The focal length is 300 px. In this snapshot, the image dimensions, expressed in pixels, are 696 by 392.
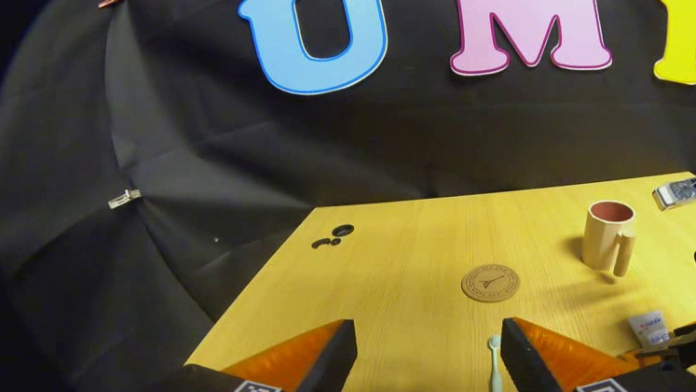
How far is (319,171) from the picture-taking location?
0.725 metres

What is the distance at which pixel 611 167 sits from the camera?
499 mm

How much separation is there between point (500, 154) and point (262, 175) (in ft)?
1.900

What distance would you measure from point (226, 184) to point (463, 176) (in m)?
0.593

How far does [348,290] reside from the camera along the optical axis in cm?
47.1

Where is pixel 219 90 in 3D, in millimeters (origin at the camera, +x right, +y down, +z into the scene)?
(-331, -281, 644)

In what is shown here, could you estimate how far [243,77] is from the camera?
24.35 inches

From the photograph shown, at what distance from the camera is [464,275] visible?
43.0 centimetres

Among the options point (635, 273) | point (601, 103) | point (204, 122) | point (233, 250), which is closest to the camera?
point (635, 273)

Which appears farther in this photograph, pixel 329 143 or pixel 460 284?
pixel 329 143

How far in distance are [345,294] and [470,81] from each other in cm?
50.6

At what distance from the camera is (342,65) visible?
55.1cm

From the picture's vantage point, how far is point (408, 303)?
0.407 meters

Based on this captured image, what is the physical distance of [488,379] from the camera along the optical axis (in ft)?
0.811

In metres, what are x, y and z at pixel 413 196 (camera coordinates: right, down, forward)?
(0.157, 0.001, 0.711)

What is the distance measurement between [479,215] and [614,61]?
50.7cm

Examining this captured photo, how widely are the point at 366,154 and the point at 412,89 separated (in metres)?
0.198

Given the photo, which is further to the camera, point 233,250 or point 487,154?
point 233,250

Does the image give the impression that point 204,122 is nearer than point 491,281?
No

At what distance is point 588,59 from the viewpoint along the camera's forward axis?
0.400 meters

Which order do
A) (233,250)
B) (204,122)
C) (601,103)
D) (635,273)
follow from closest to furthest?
(635,273) < (601,103) < (204,122) < (233,250)

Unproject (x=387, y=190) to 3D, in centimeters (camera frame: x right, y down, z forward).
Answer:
(9.5, -1.4, 72.4)

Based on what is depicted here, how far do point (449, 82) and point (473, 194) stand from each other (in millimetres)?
313
